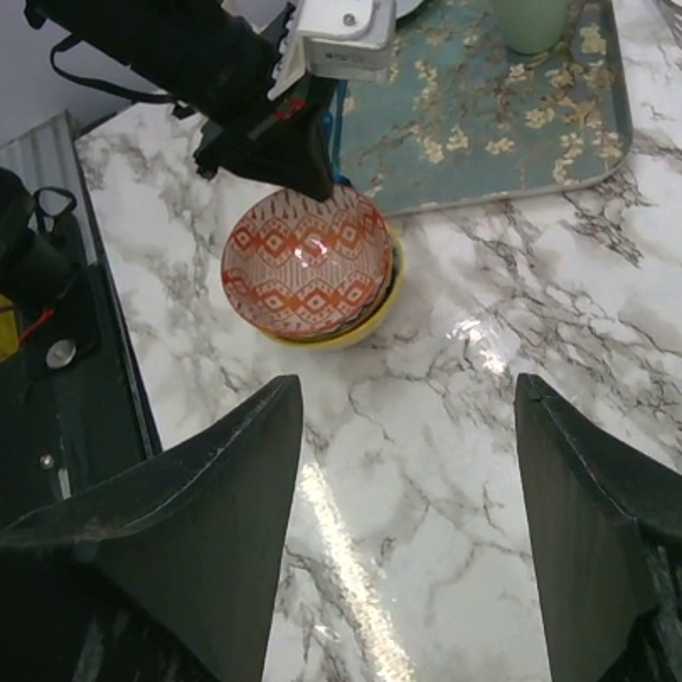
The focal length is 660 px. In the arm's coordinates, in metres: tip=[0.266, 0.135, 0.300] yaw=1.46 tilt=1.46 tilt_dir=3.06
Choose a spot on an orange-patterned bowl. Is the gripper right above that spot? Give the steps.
Orange-patterned bowl: at (303, 265)
Where the gripper would land: (546, 605)
Error right in the image ~ -0.153 m
Error up in the image ~ 0.238 m
Image right, in the arm's axes = (cos(yaw), sin(yaw)) = (cos(1.46), sin(1.46)) = (0.111, 0.994)
Image up, in the arm's axes = (-sin(yaw), cos(yaw)) = (-0.994, 0.111)
Move = error right * image right + error up * image up = -0.153 * (0.111, 0.994) + 0.238 * (-0.994, 0.111) = (-0.254, -0.126) m
Goal = tip + move = (0.266, 0.135) + (-0.254, -0.126) = (0.012, 0.009) m
Length of the move = sqrt((-0.254)**2 + (-0.126)**2) = 0.284 m
Lined up (within 0.02 m)? 0.284 >= 0.02, so no
